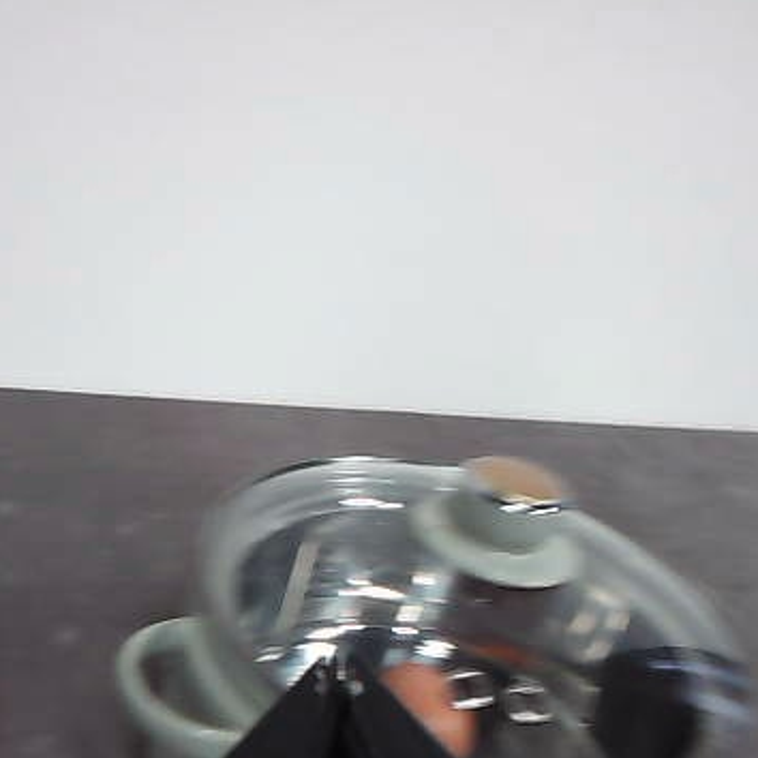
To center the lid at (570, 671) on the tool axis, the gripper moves 0.118 m right and 0.187 m down.
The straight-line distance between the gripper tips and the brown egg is 0.331 m.
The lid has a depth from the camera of 0.494 m.
